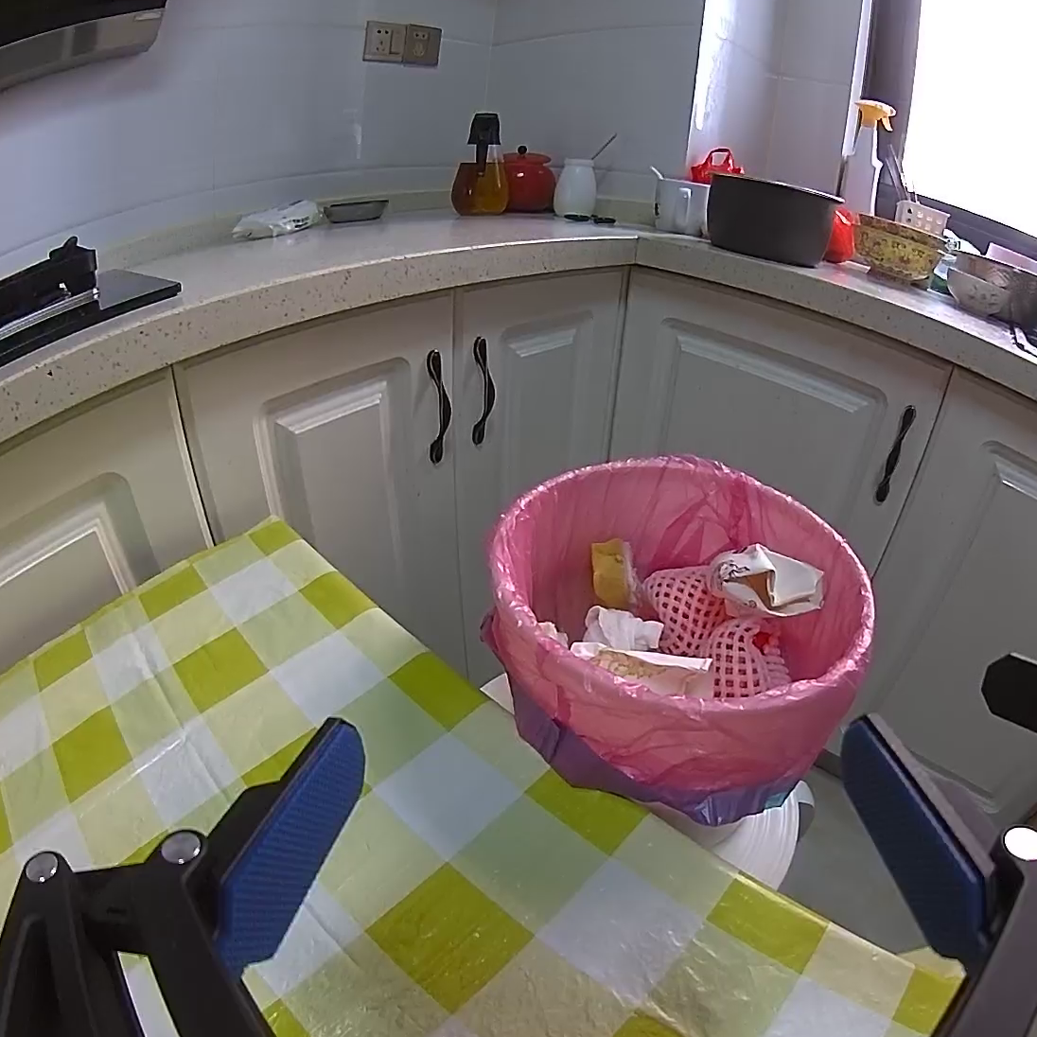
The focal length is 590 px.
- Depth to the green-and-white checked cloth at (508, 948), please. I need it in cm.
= 22.0
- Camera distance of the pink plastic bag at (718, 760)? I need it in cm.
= 28.7
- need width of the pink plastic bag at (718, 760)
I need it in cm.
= 20.4
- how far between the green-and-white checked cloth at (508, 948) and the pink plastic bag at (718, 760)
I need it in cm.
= 14.2
